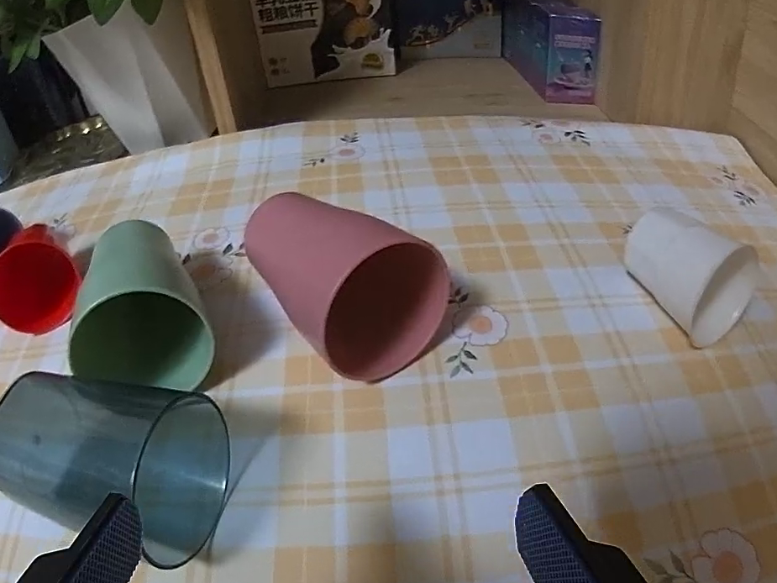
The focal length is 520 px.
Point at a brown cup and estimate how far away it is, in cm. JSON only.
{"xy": [363, 289], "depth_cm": 27.1}
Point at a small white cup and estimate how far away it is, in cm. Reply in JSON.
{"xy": [699, 274], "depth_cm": 20.7}
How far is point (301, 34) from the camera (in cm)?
55.9
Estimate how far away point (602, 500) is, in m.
0.194
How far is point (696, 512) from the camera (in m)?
0.180
